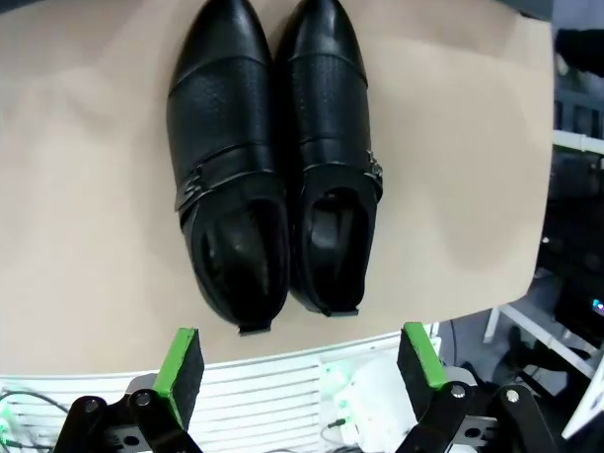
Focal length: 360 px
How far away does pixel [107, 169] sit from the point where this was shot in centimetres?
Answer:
about 28.2 centimeters
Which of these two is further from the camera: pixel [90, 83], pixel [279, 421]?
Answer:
pixel [279, 421]
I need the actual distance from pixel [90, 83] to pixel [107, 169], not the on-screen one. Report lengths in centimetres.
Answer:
about 8.0 centimeters
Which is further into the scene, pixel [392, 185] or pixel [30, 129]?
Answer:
pixel [392, 185]
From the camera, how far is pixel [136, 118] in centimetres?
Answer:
about 27.9 centimeters
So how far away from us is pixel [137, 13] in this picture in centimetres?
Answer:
about 25.1 centimeters
